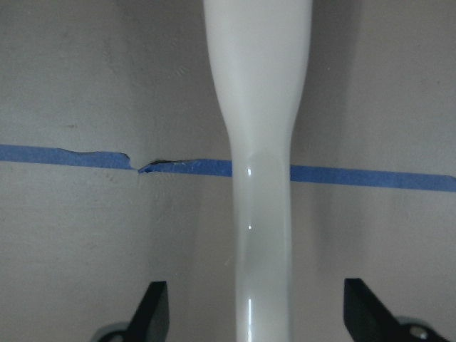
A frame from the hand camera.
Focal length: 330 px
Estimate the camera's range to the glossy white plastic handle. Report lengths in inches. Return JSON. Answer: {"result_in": 4.5}
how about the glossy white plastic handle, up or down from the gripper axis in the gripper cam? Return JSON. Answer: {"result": "up"}
